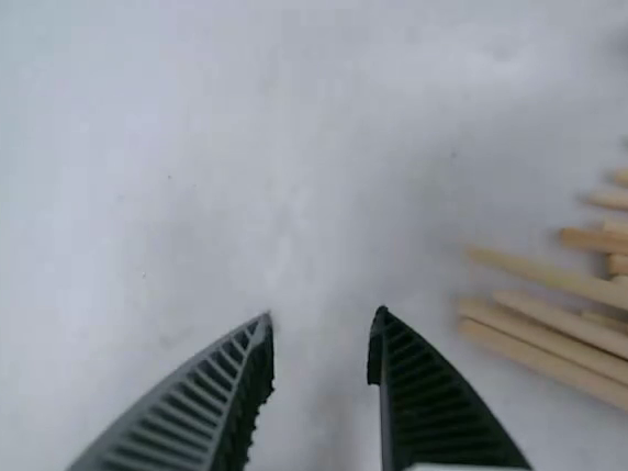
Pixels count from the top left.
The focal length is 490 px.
From the look of it, the spot at x=249, y=52 is 0.208 m from the camera.
Between the spot at x=627, y=435 and the spot at x=184, y=52, the one closer to the camera is the spot at x=627, y=435.
Relative to the camera, the spot at x=539, y=20 sits at a depth of 0.171 m.
In camera coordinates, the spot at x=443, y=53 has a depth of 0.178 m.
Taking depth into account, the spot at x=485, y=388 and the spot at x=539, y=20 are 0.123 m apart.
As the crow flies, the spot at x=443, y=53 to the spot at x=184, y=52 is 0.113 m.
Seen from the camera, the spot at x=186, y=65 lies at a depth of 0.218 m.
Along the camera's viewing axis, the spot at x=485, y=388 is 0.136 m out.
